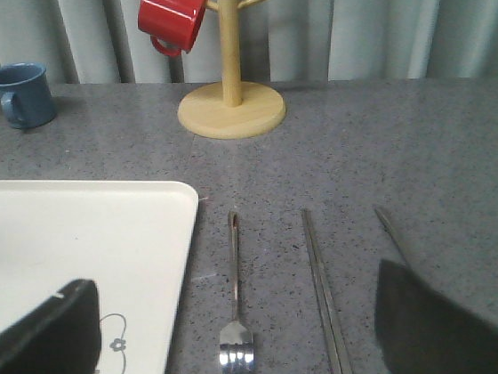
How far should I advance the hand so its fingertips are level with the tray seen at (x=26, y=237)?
0.280m.
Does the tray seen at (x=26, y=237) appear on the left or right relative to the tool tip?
Pretty sure it's left.
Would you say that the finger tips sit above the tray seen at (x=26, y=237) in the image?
No.
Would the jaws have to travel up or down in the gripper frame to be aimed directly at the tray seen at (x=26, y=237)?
Go down.
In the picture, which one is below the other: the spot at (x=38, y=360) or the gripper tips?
The spot at (x=38, y=360) appears below the gripper tips in the picture.
